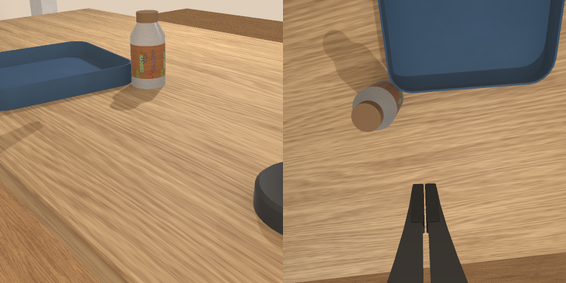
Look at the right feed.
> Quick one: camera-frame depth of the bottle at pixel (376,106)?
Approximately 215 mm.
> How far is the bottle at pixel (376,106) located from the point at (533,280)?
Approximately 1995 mm.
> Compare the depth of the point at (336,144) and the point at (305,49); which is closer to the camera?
The point at (305,49).
